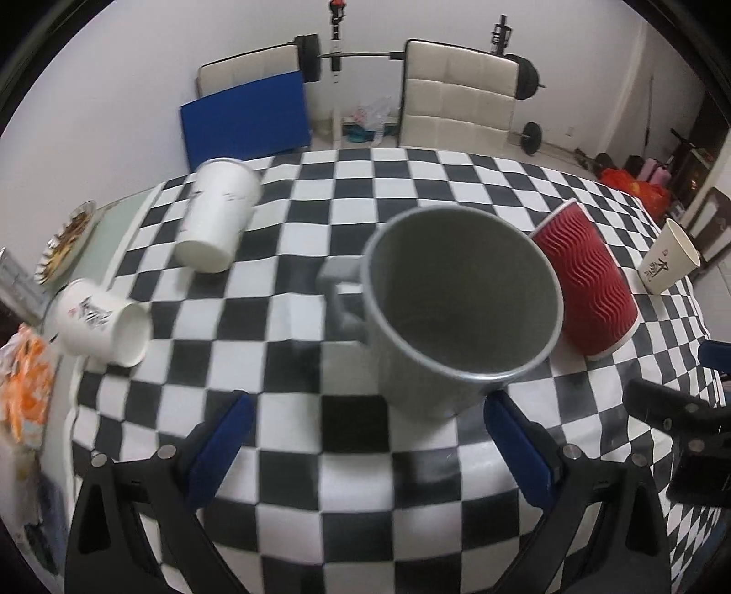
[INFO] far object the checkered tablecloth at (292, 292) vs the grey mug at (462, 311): The checkered tablecloth
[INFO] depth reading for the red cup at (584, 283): 153 mm
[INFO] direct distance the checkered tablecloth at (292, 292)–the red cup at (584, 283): 220 mm
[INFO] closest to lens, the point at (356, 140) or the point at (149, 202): The point at (149, 202)
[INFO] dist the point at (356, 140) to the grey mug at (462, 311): 1927 mm
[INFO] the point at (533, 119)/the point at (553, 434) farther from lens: The point at (533, 119)
